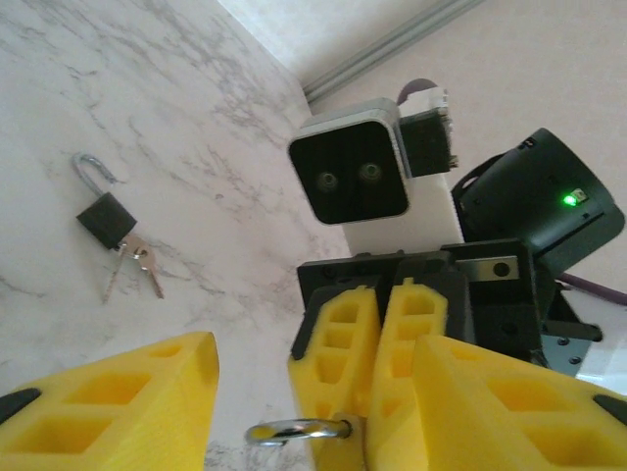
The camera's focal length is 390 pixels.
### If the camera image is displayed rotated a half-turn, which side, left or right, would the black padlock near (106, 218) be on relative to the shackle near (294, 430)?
right

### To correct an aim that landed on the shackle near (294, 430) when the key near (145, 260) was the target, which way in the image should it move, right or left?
left

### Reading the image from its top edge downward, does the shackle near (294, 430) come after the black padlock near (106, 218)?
yes

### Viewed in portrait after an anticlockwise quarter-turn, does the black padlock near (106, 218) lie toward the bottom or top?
bottom

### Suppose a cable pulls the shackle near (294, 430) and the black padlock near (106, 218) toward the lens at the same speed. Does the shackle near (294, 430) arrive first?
yes

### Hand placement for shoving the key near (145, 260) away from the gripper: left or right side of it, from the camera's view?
right

